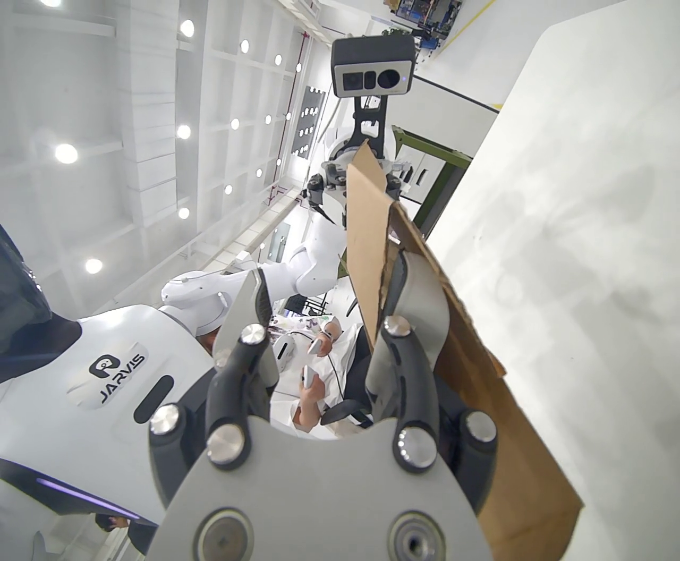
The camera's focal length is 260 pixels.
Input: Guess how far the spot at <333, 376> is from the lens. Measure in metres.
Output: 0.953
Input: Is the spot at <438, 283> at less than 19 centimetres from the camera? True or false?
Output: True.
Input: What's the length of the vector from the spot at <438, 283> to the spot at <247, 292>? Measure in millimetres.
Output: 72
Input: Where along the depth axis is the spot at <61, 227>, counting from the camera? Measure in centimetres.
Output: 328.5
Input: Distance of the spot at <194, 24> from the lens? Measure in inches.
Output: 146.4
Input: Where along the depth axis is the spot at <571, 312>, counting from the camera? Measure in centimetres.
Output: 22.2
